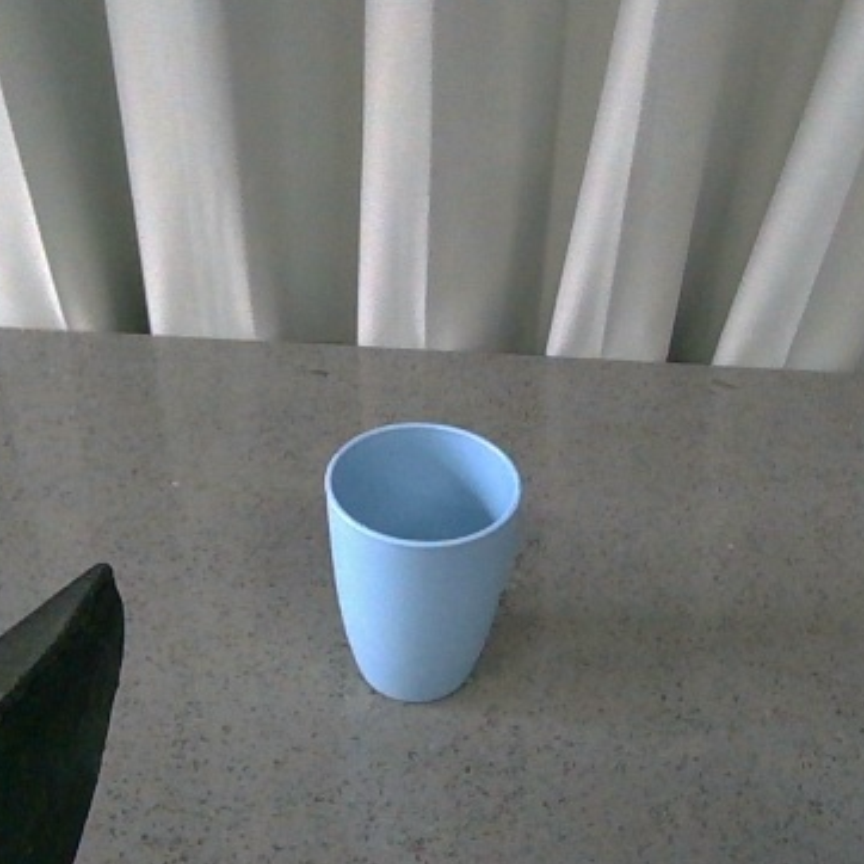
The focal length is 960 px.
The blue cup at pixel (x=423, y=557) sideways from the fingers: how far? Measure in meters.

0.008 metres to the left

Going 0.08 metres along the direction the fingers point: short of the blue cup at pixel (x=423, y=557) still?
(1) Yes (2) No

(1) Yes

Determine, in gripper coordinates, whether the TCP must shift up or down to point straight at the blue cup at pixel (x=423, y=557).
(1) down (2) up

(1) down

